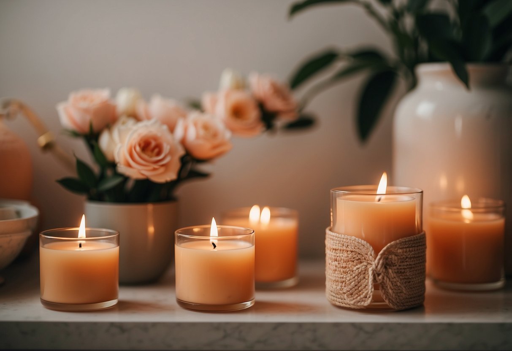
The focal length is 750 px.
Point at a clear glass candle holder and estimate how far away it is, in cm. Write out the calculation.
Pixel: (467, 244)
Endpoints: (459, 201), (469, 290)
Size in the image = sqrt((469 - 459)^2 + (290 - 201)^2) = 90 px
True size ≈ 9.2 cm
Depth = focal length * true size / size in the image = 750 * 9.2 / 90 = 76.7 cm
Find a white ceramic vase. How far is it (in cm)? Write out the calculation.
Pixel: (139, 236)
Endpoints: (95, 201), (166, 268)
Size in the image = sqrt((166 - 95)^2 + (268 - 201)^2) = 98 px
True size ≈ 10.3 cm
Depth = focal length * true size / size in the image = 750 * 10.3 / 98 = 78.8 cm
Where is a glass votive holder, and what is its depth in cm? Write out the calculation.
Pixel: (375, 247)
Endpoints: (375, 185), (377, 308)
Size in the image = sqrt((377 - 375)^2 + (308 - 185)^2) = 123 px
True size ≈ 11.4 cm
Depth = focal length * true size / size in the image = 750 * 11.4 / 123 = 69.5 cm
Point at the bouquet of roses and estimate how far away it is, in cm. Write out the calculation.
Pixel: (167, 135)
Endpoints: (59, 180), (296, 102)
Size in the image = sqrt((296 - 59)^2 + (180 - 102)^2) = 250 px
True size ≈ 26.4 cm
Depth = focal length * true size / size in the image = 750 * 26.4 / 250 = 79.2 cm
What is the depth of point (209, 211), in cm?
94.2
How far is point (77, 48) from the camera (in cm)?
92.3
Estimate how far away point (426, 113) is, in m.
0.82
